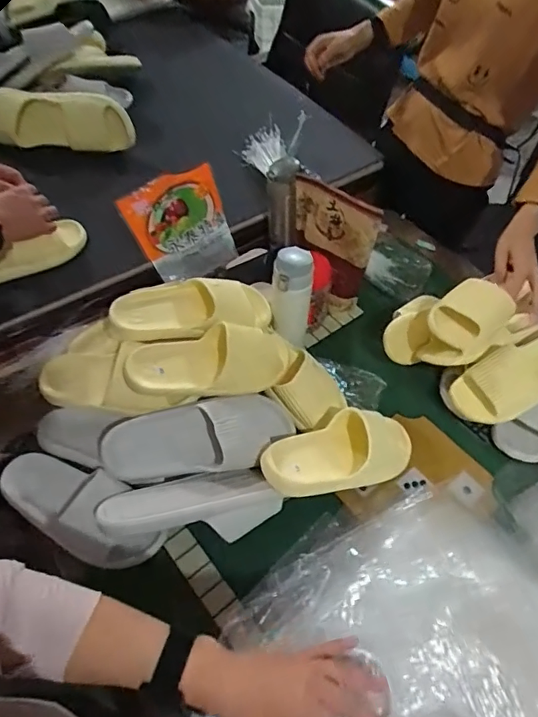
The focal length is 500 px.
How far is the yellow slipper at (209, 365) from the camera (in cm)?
77.1
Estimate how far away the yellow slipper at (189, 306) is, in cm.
81.7
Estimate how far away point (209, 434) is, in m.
0.699
